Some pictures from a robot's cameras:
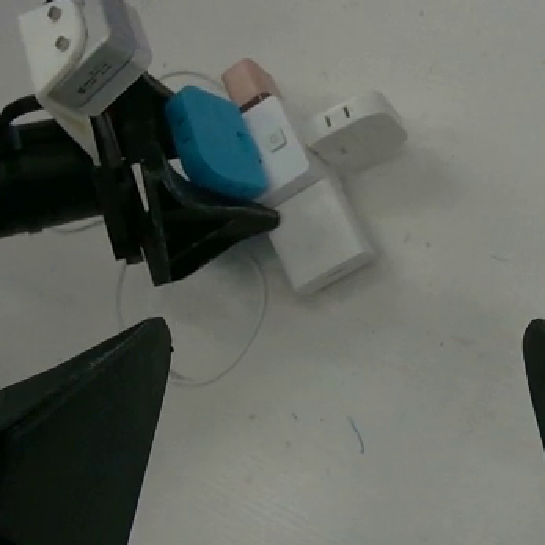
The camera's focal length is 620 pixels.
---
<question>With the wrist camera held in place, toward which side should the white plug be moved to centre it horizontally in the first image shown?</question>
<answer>left</answer>
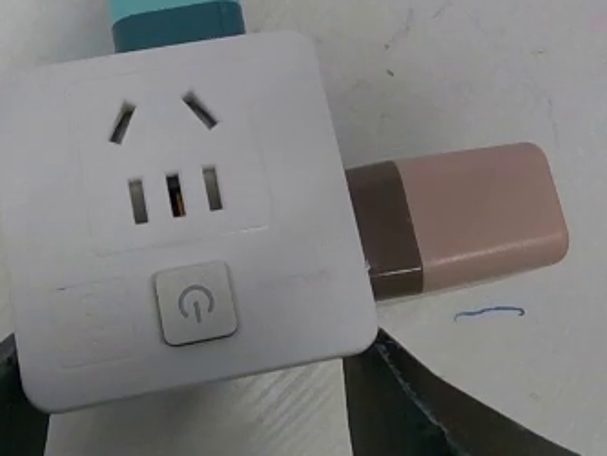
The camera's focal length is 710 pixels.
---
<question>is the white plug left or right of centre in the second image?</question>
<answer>left</answer>
